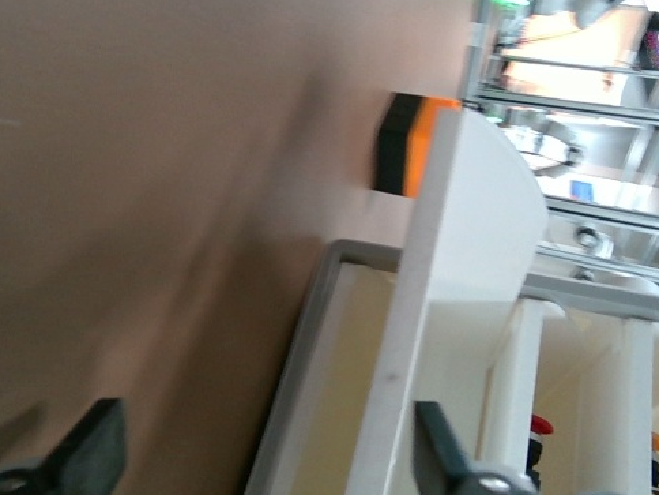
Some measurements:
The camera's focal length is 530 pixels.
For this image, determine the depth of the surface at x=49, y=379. 0.144 meters.
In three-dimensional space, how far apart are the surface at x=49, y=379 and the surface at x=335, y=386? 0.245 meters.
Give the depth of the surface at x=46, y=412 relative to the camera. 0.146 meters.
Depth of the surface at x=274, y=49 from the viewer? 0.240 meters.
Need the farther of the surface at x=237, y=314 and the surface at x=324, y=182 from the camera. The surface at x=324, y=182.
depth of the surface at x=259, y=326 0.303 meters.
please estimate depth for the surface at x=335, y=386 0.367 meters.
